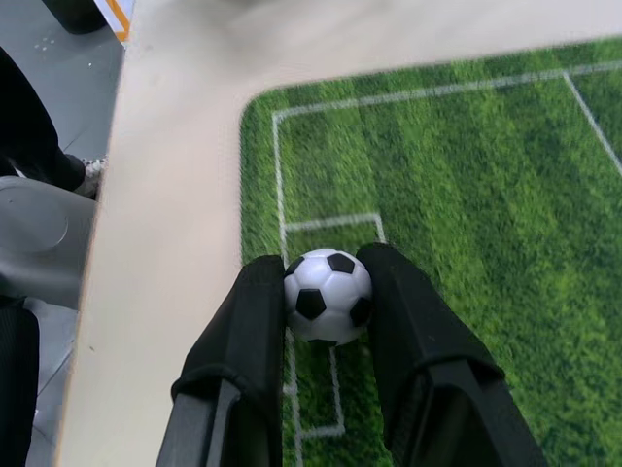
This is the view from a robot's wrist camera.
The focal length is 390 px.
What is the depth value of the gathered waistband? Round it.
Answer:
I don't see any gathered waistband in this image.
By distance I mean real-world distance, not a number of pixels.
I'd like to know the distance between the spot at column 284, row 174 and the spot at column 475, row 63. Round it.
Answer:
Somewhere around 9 cm.
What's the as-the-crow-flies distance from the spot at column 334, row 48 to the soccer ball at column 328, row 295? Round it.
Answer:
Somewhere around 12 cm.
